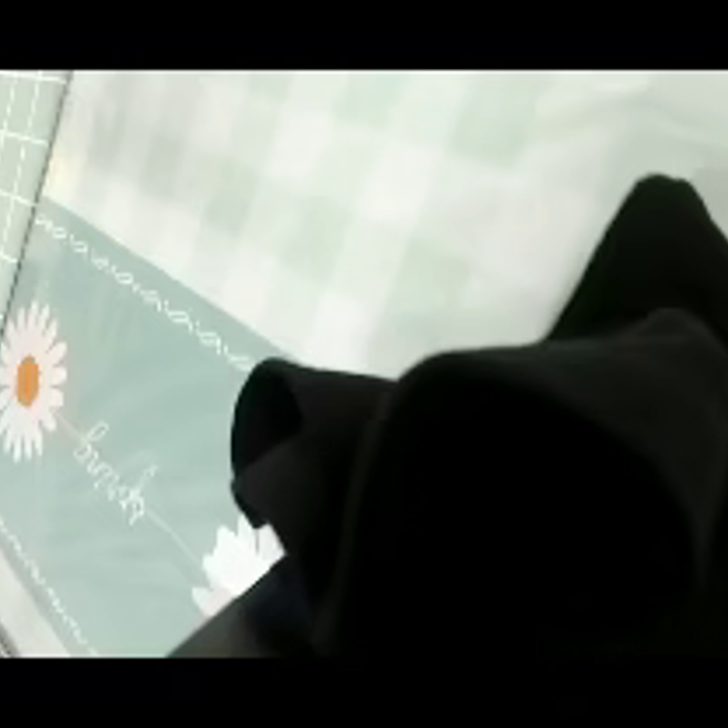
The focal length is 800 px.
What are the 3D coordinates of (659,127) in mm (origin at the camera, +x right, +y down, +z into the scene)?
(108, -86, 308)

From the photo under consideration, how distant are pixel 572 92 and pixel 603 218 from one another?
5.6 centimetres

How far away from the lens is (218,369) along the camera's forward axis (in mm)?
455

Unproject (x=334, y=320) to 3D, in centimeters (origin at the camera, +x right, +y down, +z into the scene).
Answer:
(-1.5, -2.2, 40.0)

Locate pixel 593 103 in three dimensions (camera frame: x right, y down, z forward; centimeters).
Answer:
(8.9, -10.2, 32.7)

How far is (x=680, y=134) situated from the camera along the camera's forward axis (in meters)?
0.302

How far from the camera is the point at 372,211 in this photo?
1.279 ft

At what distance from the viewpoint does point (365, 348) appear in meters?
0.386

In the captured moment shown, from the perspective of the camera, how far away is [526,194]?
0.339 meters

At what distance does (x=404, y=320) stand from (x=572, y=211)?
3.46 inches

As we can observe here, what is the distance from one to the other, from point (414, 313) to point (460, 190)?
5.7cm

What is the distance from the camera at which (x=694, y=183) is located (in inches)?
11.61

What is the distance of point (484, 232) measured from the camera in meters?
0.349

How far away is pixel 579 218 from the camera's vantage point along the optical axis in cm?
32.4

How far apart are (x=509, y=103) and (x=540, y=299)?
0.086 meters

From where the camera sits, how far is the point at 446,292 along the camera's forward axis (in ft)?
1.179

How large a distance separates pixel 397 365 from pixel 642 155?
0.133m

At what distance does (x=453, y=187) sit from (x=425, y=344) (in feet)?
0.230
